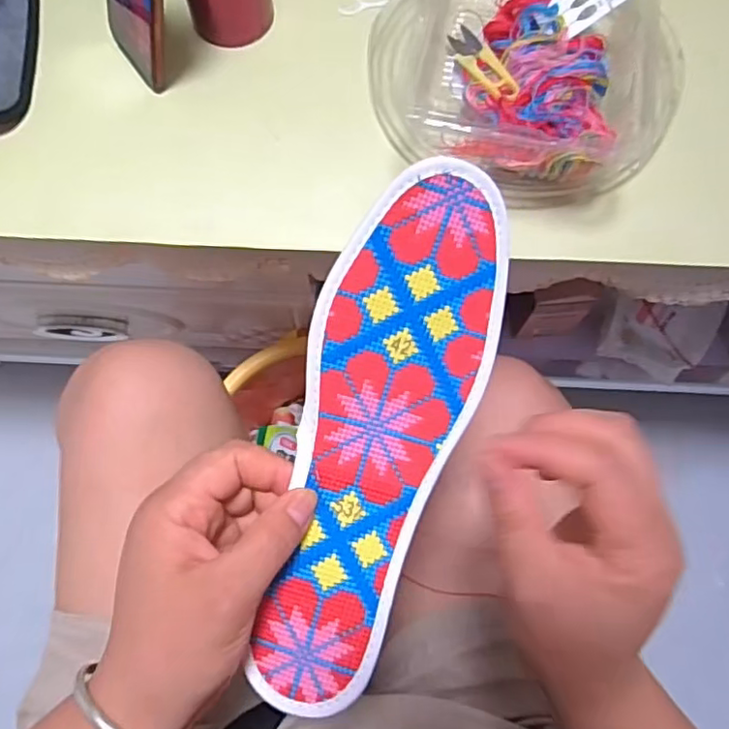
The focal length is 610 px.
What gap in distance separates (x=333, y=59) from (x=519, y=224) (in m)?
0.20

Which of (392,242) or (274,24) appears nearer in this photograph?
(392,242)

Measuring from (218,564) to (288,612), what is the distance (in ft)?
0.17

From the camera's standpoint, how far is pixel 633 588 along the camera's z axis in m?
0.23

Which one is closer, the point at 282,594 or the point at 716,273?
the point at 282,594

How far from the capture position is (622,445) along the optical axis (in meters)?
0.24

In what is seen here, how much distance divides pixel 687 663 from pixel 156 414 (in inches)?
51.11

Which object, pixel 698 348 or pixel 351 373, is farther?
pixel 698 348

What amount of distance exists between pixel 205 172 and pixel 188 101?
0.07m

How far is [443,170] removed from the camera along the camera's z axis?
0.26 meters

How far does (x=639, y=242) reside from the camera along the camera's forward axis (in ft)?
1.51

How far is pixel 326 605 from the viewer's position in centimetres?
27.9

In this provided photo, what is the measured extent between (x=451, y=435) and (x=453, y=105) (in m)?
0.30

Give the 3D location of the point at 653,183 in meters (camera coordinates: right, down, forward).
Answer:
(0.218, -0.136, 0.463)

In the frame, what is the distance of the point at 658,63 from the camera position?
477 millimetres

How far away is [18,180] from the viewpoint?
46.7 cm

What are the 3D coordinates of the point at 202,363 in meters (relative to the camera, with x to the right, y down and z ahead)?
(-0.119, 0.000, 0.444)

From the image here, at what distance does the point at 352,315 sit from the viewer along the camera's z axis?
26.8 centimetres

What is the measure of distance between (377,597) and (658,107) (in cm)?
42.8

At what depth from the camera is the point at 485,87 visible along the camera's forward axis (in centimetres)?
46.0

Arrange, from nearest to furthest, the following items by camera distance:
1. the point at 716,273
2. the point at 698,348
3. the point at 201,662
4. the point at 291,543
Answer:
the point at 201,662 → the point at 291,543 → the point at 716,273 → the point at 698,348

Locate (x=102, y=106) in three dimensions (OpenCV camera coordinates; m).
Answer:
(-0.211, -0.208, 0.482)

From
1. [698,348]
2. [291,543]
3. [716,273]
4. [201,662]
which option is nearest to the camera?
[201,662]
